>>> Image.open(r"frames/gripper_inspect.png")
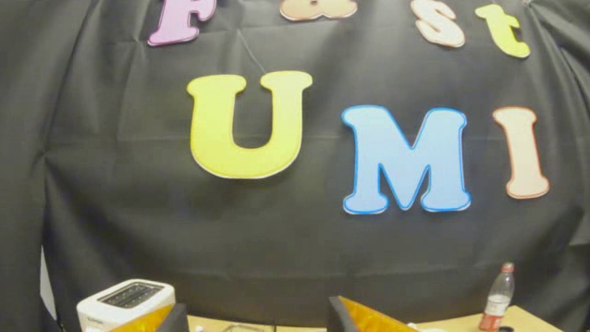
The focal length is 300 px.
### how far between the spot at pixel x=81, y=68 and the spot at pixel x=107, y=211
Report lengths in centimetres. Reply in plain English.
Looks like 60.9 cm.

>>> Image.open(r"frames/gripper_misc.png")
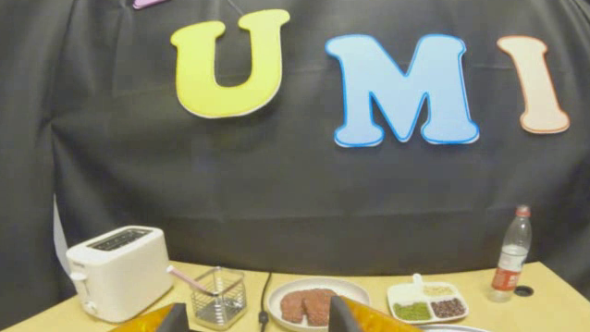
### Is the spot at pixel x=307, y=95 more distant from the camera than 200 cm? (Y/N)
N

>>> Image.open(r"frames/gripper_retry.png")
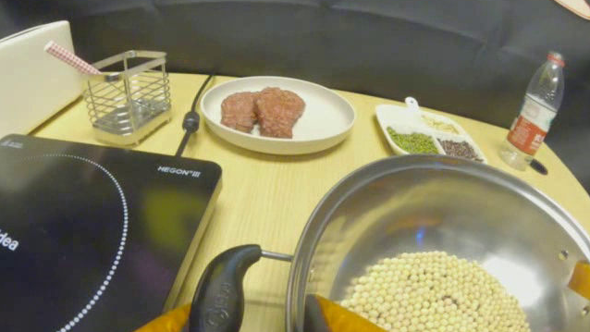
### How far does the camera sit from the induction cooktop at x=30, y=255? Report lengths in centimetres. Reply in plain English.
That's 12.3 cm.

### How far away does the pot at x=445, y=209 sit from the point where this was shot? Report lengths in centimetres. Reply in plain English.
It's 23.5 cm away.

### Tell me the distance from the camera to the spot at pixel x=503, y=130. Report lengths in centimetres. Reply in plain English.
54.6 cm, roughly.

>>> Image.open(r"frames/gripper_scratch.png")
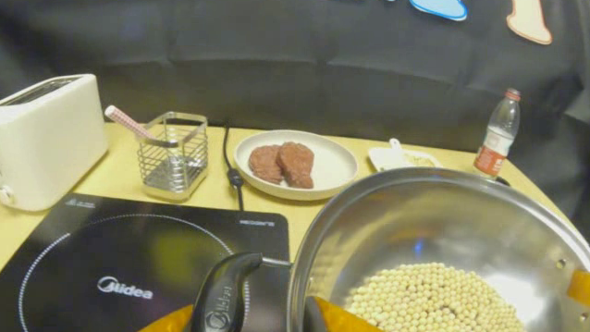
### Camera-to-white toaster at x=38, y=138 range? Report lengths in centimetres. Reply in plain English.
Roughly 28.6 cm from the viewpoint.

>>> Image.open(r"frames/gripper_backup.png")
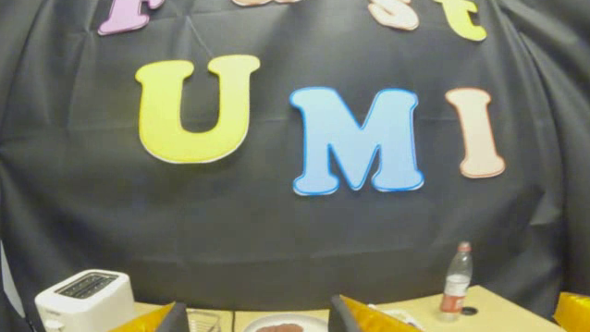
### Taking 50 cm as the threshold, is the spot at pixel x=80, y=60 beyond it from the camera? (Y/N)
Y

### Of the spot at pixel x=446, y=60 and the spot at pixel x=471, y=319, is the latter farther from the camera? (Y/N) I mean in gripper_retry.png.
N

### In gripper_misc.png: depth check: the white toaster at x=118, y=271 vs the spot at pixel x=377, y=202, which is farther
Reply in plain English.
The spot at pixel x=377, y=202 is the farther one.

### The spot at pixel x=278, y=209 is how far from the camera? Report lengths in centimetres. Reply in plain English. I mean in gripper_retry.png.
It's about 27.9 cm away.

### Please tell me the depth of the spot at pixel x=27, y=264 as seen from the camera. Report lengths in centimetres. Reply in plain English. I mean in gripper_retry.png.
Roughly 11.8 cm from the viewpoint.

